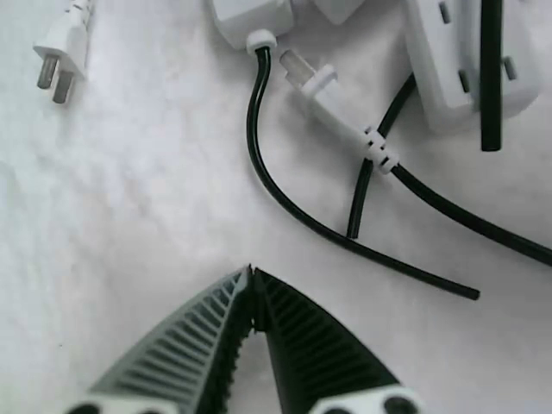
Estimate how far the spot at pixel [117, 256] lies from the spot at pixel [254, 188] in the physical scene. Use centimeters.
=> 5.9 centimetres
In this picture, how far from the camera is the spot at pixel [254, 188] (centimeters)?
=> 13.5 centimetres
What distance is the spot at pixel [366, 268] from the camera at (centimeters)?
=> 12.4 centimetres
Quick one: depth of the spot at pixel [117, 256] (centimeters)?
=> 14.7 centimetres
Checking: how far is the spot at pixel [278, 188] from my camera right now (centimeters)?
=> 13.0 centimetres
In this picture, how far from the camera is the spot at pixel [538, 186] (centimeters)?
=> 11.4 centimetres
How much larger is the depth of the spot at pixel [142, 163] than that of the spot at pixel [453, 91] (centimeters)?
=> 3.9 centimetres
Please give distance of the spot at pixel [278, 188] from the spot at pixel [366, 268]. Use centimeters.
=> 3.8 centimetres
